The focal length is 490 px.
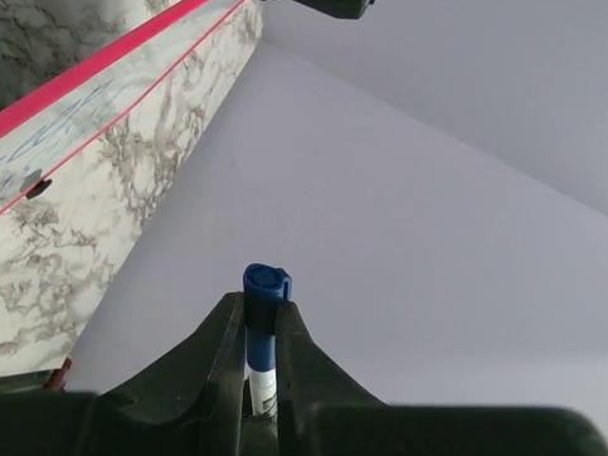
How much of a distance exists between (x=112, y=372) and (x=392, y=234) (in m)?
0.557

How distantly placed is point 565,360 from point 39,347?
863mm

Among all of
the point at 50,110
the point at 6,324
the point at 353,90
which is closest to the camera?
the point at 50,110

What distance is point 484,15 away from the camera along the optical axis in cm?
67.8

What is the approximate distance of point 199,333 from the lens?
104mm

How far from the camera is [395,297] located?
893 mm

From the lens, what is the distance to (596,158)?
0.820 metres

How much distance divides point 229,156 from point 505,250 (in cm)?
53.8

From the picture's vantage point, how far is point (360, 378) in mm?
856

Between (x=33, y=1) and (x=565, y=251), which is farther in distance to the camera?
(x=565, y=251)

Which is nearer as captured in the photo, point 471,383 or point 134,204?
point 134,204

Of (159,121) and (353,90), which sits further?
(353,90)

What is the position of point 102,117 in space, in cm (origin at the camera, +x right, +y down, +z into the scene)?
(-15.5, -8.5, 37.3)

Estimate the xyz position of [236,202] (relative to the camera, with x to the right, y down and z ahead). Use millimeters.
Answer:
(-127, -48, 914)

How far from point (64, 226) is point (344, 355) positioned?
512mm

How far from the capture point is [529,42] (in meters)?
0.680

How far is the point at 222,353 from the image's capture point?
0.307 feet

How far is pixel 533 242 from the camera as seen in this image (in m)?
0.925

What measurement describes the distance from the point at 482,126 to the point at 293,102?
35.1cm

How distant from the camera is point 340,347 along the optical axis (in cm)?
86.8

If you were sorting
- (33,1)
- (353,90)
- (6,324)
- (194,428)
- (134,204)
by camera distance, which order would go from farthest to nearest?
1. (353,90)
2. (134,204)
3. (6,324)
4. (33,1)
5. (194,428)

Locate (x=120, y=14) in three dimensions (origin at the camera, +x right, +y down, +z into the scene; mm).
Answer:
(-181, -209, 478)

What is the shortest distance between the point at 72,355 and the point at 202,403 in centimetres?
88.1
